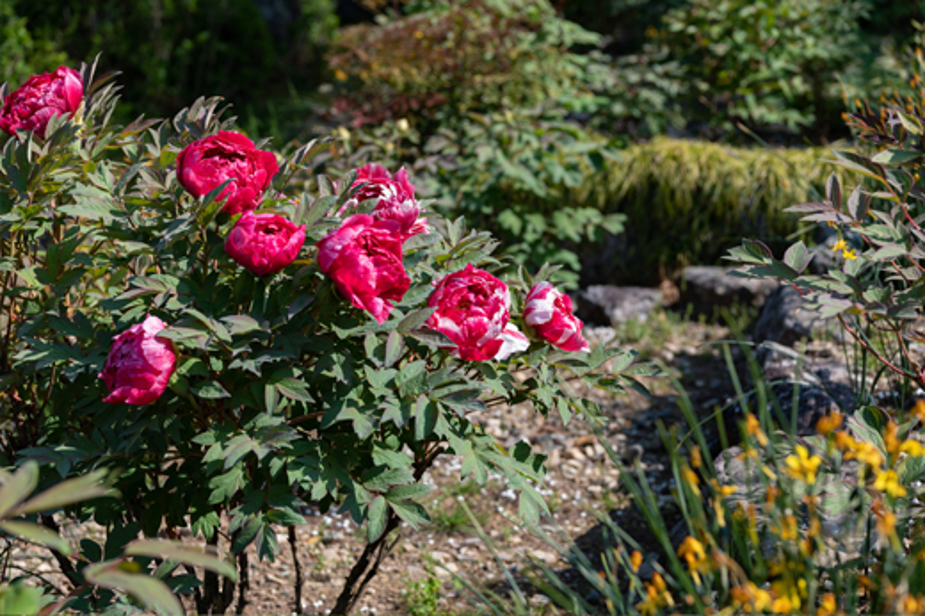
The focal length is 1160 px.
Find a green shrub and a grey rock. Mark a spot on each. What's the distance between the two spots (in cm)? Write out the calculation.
Green shrub: at (699, 200), depth ≈ 375.2 cm
Grey rock: at (721, 289), depth ≈ 354.6 cm
Gap in the image plane ≈ 29.3 cm
Depth gap = 375.2 - 354.6 = 20.6 cm
Total distance = √(gap in the image plane² + depth gap²) = √(29.3² + 20.6²) = 35.8 cm
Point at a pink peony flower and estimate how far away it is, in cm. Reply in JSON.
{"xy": [365, 262], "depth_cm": 160.3}
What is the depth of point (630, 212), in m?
3.795
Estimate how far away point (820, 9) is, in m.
4.869
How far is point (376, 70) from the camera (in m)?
3.837
